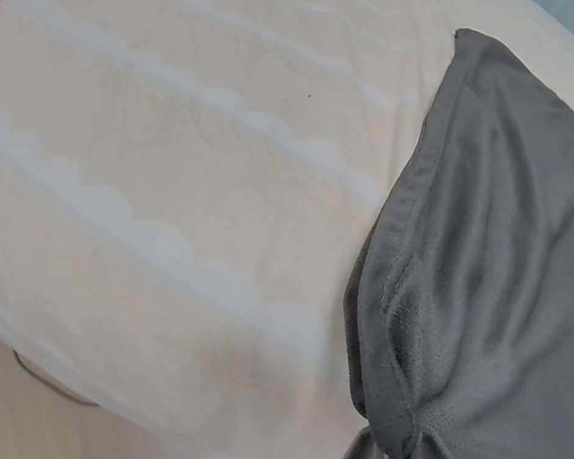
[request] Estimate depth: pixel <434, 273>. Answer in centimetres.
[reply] 12.7 centimetres.
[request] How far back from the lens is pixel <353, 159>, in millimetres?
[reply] 159 millimetres.
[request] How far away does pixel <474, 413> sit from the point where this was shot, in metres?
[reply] 0.101 metres.
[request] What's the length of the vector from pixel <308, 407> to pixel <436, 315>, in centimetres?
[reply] 6.3 centimetres.
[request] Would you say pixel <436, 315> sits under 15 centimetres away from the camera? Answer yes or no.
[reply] Yes.
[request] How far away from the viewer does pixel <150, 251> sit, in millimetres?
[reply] 119 millimetres.
